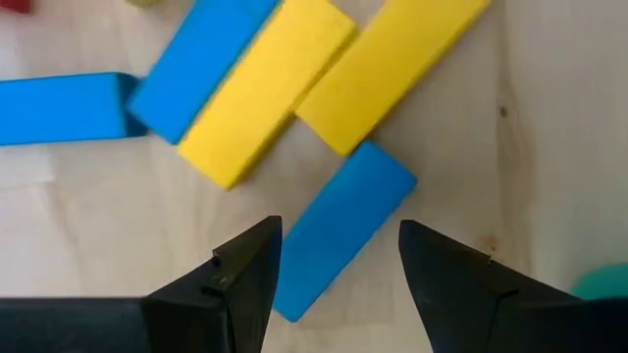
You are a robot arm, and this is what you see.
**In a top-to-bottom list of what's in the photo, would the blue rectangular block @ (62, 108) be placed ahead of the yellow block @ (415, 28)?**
no

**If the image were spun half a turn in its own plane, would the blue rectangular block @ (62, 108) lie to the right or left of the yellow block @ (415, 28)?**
right

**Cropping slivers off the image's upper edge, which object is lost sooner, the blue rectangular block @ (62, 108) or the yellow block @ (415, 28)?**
the yellow block

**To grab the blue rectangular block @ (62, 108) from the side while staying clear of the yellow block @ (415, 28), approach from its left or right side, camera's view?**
left

